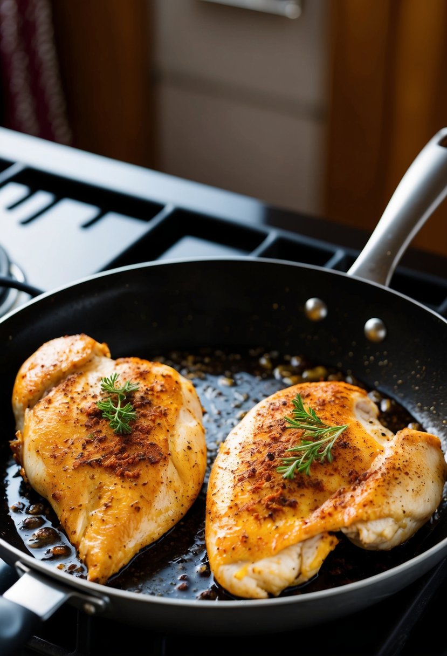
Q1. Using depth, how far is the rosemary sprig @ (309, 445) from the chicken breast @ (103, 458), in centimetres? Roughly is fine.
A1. I get 12 centimetres.

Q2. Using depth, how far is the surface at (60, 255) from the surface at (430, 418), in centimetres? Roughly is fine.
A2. I get 32 centimetres.

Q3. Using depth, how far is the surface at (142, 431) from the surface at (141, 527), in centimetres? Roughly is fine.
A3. I get 6 centimetres.

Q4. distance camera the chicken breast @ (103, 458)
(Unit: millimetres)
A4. The chicken breast @ (103, 458) sits about 659 millimetres away.

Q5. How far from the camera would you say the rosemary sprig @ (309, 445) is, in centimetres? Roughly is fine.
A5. About 65 centimetres.

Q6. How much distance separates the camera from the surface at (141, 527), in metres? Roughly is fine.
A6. About 0.64 metres.

